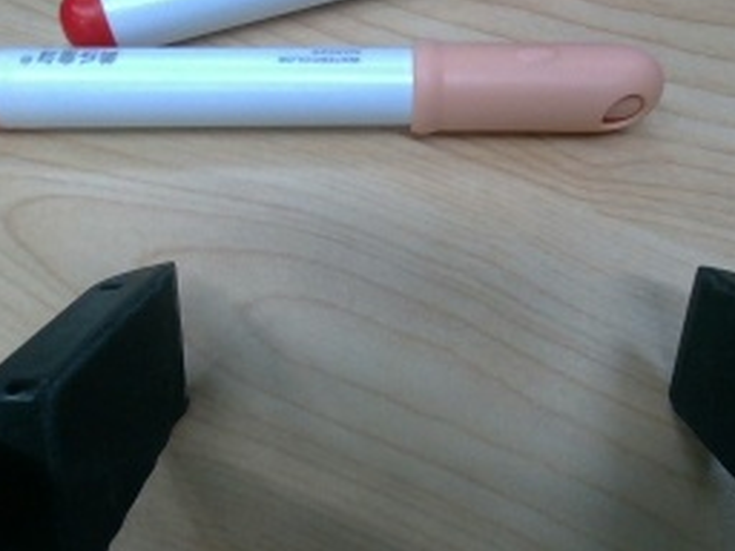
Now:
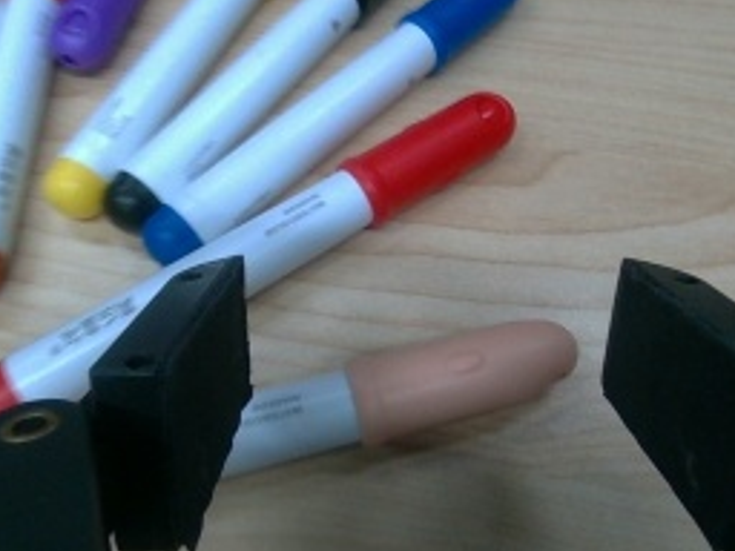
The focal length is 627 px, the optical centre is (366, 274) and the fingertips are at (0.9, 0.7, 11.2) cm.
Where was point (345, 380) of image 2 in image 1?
[411, 52]
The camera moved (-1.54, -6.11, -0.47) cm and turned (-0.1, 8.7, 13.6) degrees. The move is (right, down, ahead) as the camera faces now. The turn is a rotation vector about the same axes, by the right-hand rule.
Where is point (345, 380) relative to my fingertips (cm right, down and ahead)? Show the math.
In image 1: (411, 52)
Lens distortion: small
Without the rotation = (411, 52) rotated by (0.1, -8.7, -13.6) degrees = (262, 56)
Parallax in y = 56 - 380 = -324 px
Pixels from centre = 56 - 274 = -218 px
Depth = (focal length * move down - pixels from centre * move ahead) / parallax = (627 * (-6.11) - (-218) * (-0.47)) / (-324) = (-3830.97 - 102.46) / (-324) = -3933.43 / (-324) = 12.1 cm
Right of the camera = (x - centre x) * depth / focal length = (345 - 366) * 12.1 / 627 = -0.4 cm
Down from the camera = (y - centre y) * depth / focal length = (380 - 274) * 12.1 / 627 = 2.0 cm
Offset = (right, down, depth) - fingertips = (-0.4, 2.0, 12.1) - (0.9, 0.7, 11.2) = (-1.3, 1.3, 0.9) cm
Between the fingers? maybe
